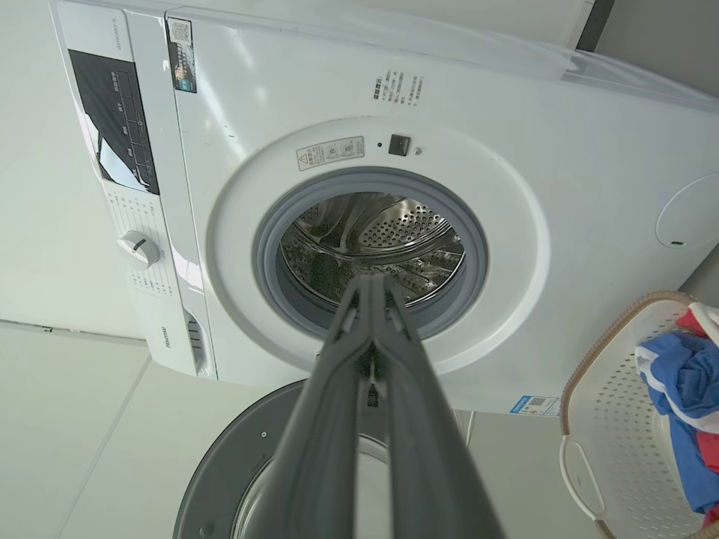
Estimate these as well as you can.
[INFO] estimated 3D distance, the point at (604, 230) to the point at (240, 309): 54.1 centimeters
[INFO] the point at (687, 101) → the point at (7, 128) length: 163.3 centimeters
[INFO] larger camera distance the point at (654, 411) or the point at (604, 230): The point at (654, 411)
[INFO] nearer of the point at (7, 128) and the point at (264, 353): The point at (264, 353)
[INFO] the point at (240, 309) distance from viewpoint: 61.1 centimeters
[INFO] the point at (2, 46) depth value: 96.0 centimeters
